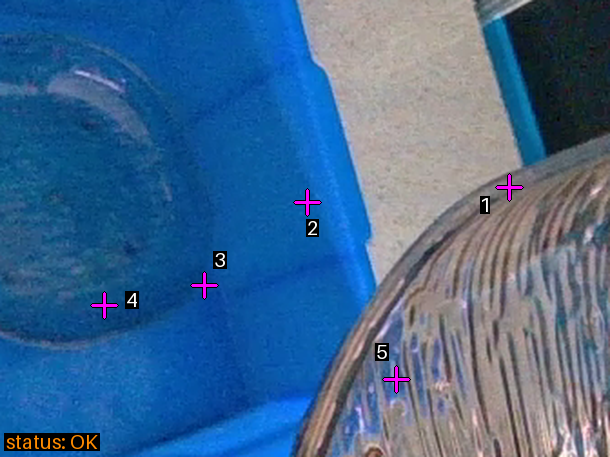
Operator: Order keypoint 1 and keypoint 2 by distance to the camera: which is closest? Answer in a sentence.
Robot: Between keypoint 1 and keypoint 2, the one more in the foreground is keypoint 1.
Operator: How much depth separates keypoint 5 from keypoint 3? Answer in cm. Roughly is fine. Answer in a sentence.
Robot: The depth offset of keypoint 3 relative to keypoint 5 is 25cm.
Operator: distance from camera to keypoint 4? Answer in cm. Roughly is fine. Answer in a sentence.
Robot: Keypoint 4 is at a depth of 33cm.
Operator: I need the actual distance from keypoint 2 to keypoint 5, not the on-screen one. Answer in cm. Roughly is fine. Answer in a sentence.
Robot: The estimated distance from keypoint 5 to keypoint 2 is 22cm.
